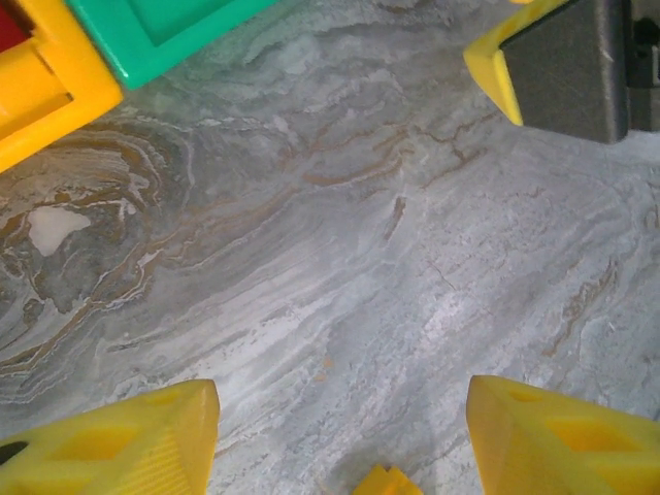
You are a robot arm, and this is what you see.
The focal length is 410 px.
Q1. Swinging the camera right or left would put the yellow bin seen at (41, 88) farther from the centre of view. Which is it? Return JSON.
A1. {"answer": "right"}

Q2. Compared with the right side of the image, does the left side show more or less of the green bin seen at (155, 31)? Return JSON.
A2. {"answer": "more"}

